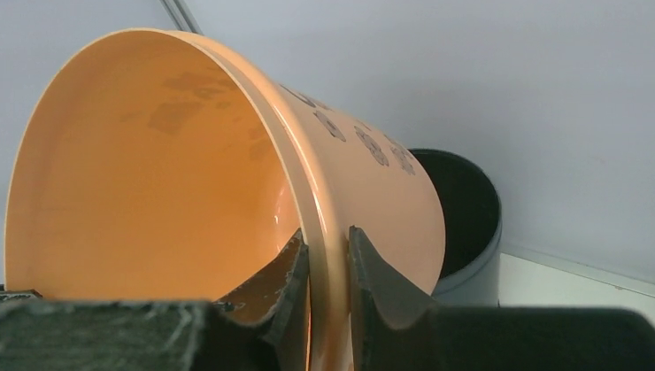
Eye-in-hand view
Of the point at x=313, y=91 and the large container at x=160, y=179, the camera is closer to the large container at x=160, y=179.
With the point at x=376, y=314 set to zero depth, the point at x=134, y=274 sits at 19.4 centimetres.
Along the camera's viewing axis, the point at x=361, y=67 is 59.0 centimetres out.
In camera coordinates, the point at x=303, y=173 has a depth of 12.7 centimetres.
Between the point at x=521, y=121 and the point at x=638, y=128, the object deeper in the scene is the point at x=521, y=121.
